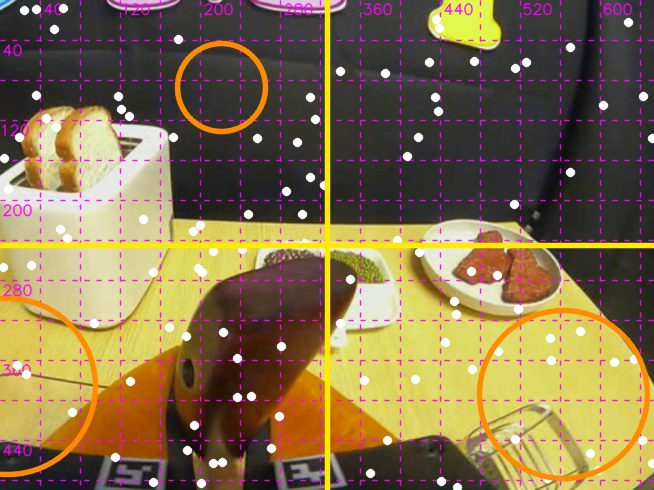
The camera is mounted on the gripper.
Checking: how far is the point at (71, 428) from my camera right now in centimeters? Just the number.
7.8

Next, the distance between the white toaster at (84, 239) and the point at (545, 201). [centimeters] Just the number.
92.5

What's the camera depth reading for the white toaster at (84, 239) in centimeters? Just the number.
28.3

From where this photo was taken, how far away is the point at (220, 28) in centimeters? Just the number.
47.7

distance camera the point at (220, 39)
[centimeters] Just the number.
48.8

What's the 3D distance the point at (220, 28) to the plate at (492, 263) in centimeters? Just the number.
51.5

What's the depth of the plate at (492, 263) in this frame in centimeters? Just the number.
50.1

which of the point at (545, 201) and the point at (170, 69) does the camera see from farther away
point at (545, 201)

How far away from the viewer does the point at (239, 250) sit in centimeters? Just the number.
49.9

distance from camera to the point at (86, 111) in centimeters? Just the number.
29.2

